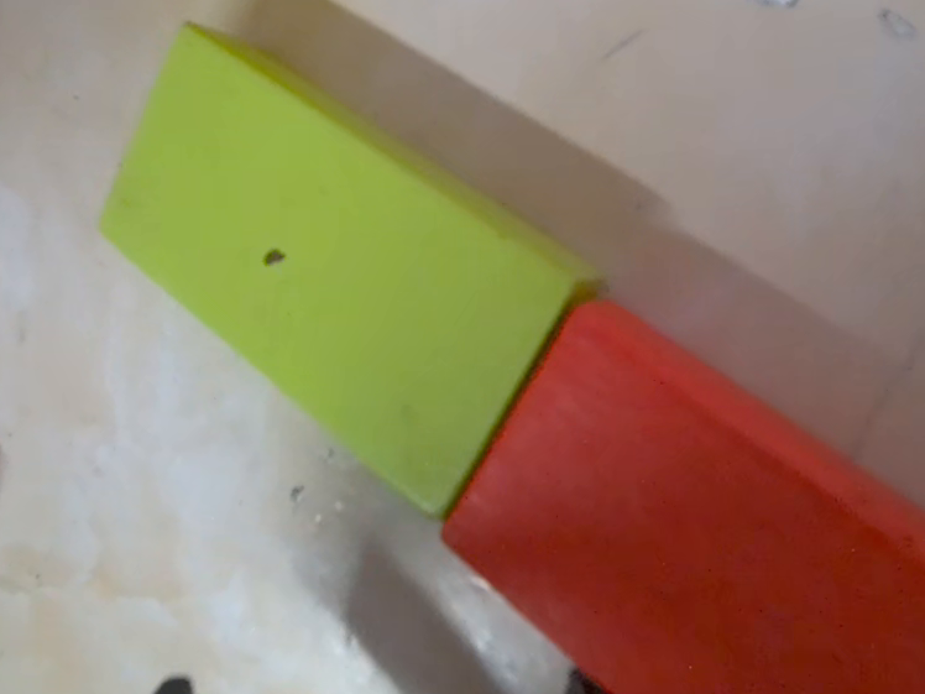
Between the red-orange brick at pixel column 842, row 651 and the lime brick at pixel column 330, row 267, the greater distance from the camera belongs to the lime brick.
